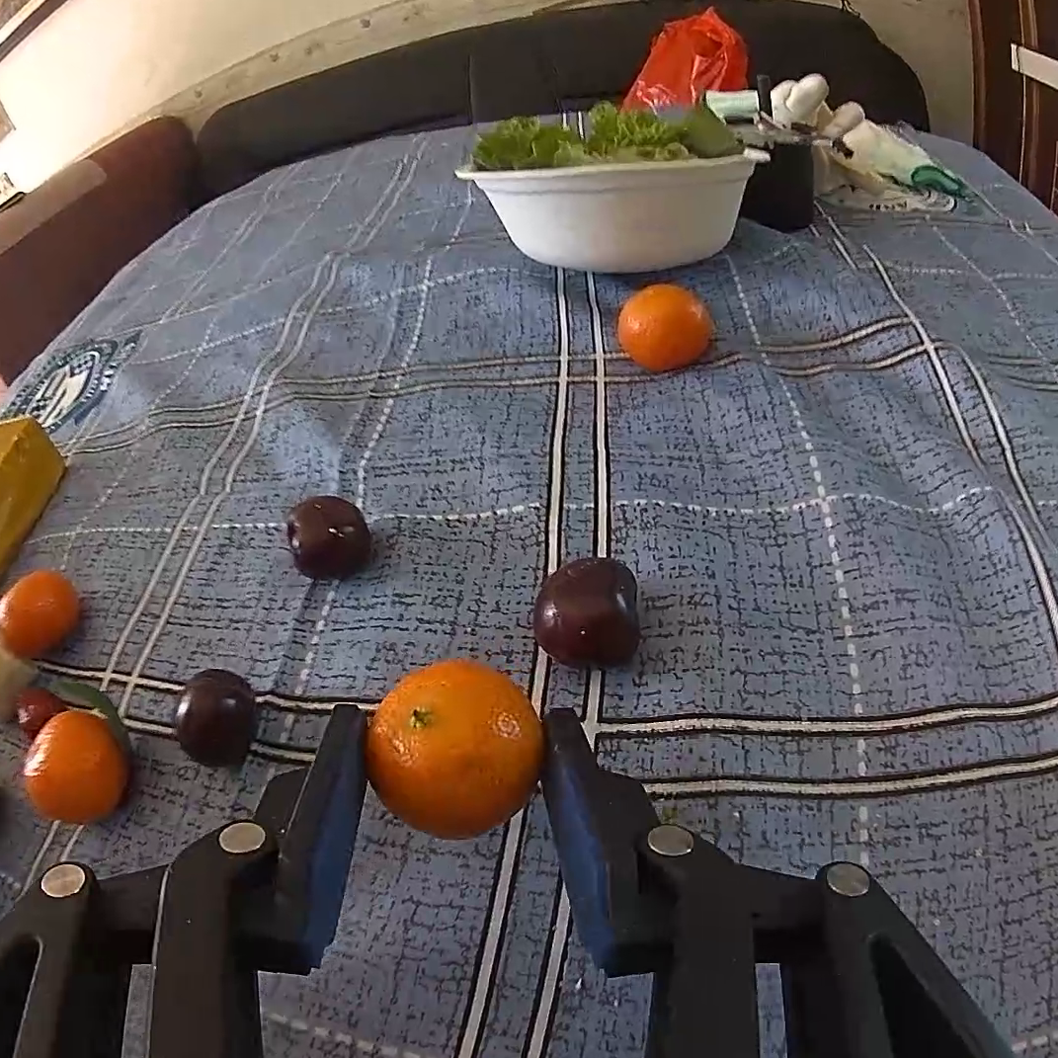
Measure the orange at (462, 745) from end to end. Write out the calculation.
True size ≈ 3.2 cm
Opposite edges: (373, 785), (536, 713)
Apparent size = sqrt((536 - 373)^2 + (785 - 713)^2) = 178 px
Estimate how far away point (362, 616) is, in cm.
18.0
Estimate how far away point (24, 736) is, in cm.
19.2
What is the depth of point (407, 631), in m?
0.171
